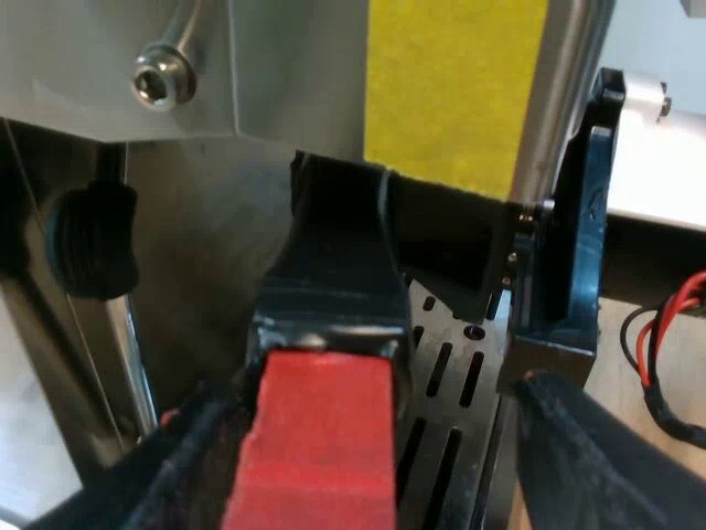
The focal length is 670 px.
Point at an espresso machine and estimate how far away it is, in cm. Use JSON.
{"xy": [287, 66], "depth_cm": 11.2}
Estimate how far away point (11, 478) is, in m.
0.224
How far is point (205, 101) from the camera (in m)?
0.120
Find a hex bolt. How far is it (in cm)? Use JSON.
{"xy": [163, 80], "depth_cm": 11.5}
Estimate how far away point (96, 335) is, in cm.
18.7
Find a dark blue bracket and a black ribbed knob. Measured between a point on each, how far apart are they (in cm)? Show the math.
Dark blue bracket: at (579, 243), depth ≈ 17.0 cm
Black ribbed knob: at (94, 237), depth ≈ 16.4 cm
Gap across the image ≈ 12.0 cm
Depth gap = 17.0 - 16.4 = 0.6 cm
Straight-line distance = √(gap across the image² + depth gap²) = √(12.0² + 0.6²) = 12.0 cm
